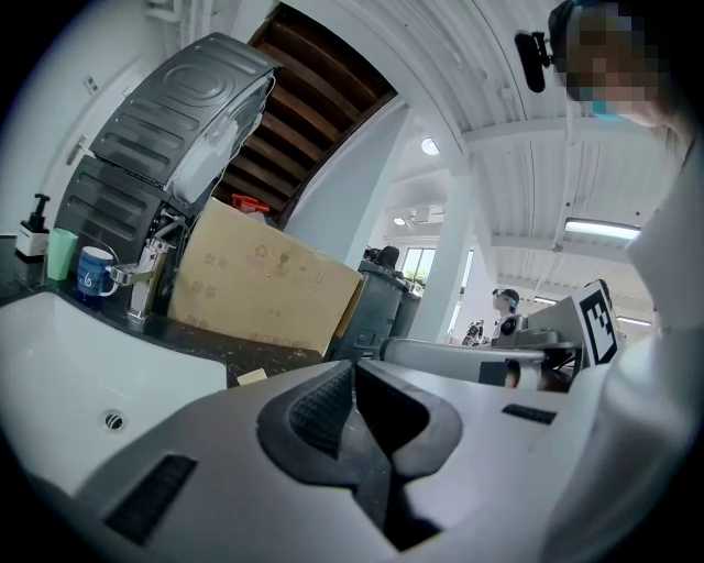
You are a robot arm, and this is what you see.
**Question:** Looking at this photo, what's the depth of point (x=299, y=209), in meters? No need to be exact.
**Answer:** 1.9

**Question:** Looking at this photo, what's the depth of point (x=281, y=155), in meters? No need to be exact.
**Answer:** 1.4

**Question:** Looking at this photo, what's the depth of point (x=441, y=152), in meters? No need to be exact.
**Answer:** 1.2

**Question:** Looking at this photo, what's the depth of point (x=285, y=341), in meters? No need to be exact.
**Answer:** 0.5

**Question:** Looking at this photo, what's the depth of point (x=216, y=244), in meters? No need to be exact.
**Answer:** 0.3

